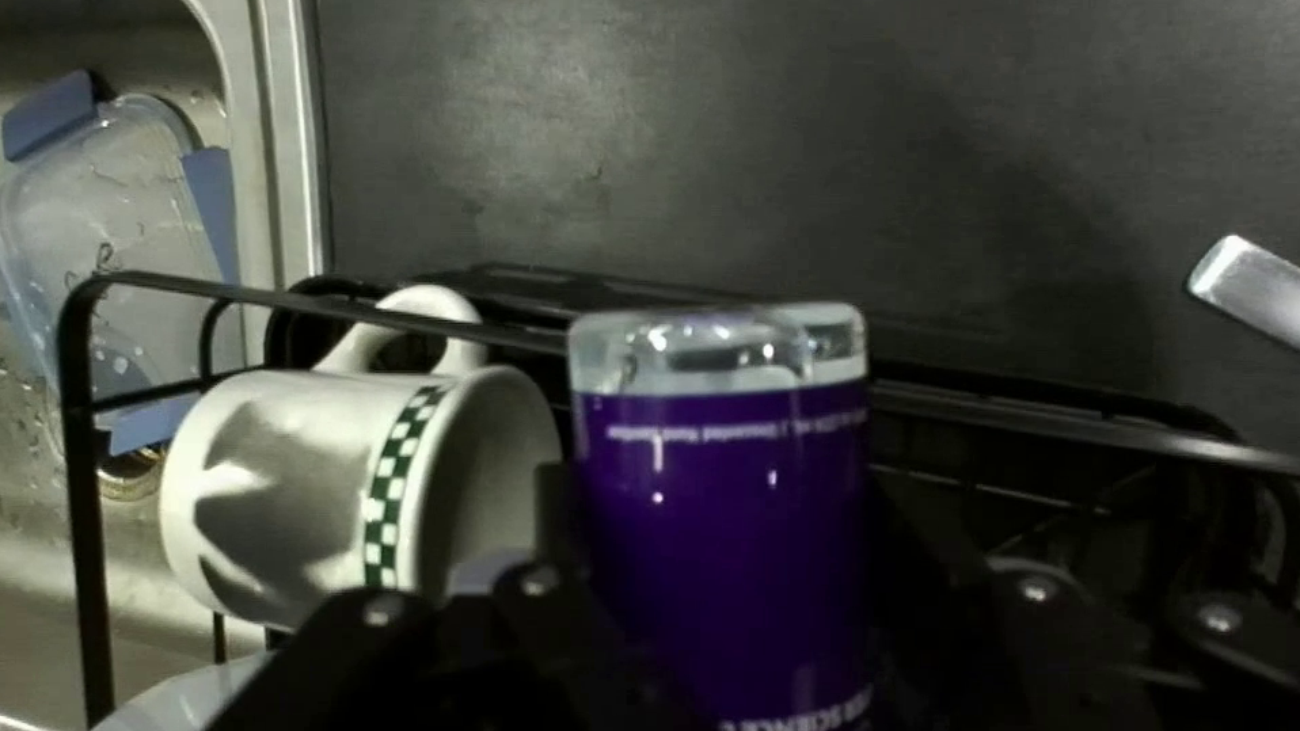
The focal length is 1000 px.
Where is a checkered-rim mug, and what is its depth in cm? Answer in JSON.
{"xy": [346, 471], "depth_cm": 24.6}
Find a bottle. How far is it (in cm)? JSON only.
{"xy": [719, 392], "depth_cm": 14.1}
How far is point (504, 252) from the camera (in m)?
0.348
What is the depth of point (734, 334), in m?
0.143
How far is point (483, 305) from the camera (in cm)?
30.0
